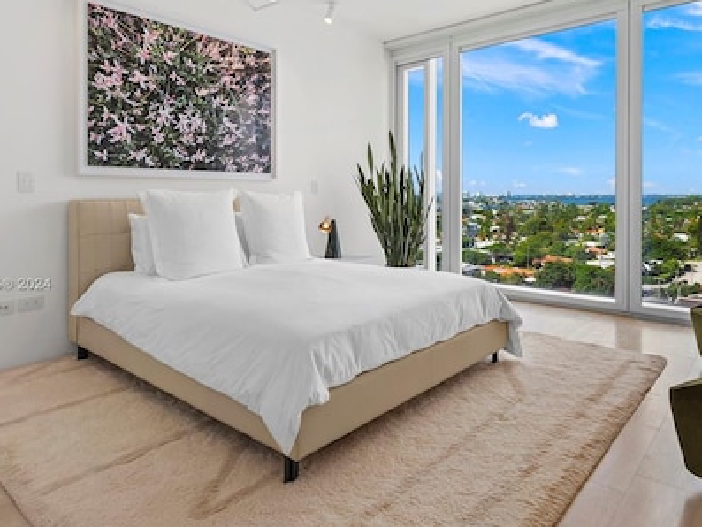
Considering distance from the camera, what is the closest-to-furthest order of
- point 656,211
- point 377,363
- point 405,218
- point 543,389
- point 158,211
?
point 377,363 < point 543,389 < point 158,211 < point 656,211 < point 405,218

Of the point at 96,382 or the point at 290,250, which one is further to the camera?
the point at 290,250

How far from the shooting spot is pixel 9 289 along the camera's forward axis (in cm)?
311

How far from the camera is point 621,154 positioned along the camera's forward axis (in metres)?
4.11

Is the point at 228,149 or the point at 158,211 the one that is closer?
the point at 158,211

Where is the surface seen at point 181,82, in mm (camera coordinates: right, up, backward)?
(-1167, 1259, -3710)

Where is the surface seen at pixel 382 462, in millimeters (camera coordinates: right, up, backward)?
(128, -767, -1912)

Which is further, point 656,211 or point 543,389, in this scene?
point 656,211

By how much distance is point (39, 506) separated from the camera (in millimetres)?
1701

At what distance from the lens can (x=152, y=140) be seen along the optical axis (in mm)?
3601

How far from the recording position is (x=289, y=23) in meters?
4.50

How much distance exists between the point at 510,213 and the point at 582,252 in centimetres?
83

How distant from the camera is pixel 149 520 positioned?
5.28 feet

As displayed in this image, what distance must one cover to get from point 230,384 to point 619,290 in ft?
11.7

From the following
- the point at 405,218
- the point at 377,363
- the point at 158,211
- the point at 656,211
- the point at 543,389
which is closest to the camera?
the point at 377,363

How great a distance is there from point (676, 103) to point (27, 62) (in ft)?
14.9

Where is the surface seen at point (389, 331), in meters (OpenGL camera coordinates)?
(0.17, -0.29, -2.14)

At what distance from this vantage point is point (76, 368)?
306 cm

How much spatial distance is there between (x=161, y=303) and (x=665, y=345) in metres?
3.14

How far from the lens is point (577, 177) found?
4.51 m

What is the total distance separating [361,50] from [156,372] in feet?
13.2

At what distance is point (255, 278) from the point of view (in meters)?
2.83

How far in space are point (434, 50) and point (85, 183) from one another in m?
3.60
